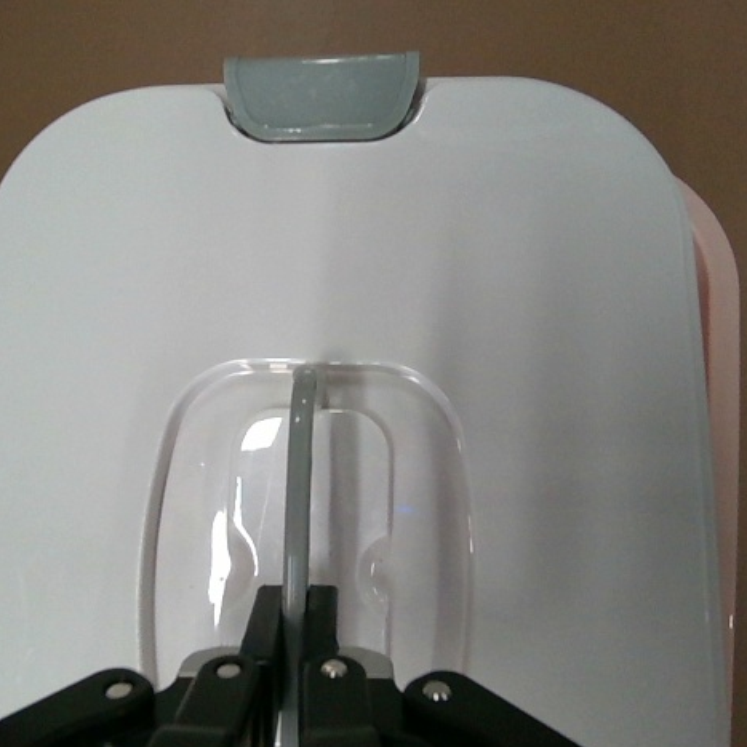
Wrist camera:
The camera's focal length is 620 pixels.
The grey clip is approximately 25 millimetres in width.
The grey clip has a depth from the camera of 197 millimetres.
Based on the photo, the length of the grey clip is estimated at 60 millimetres.
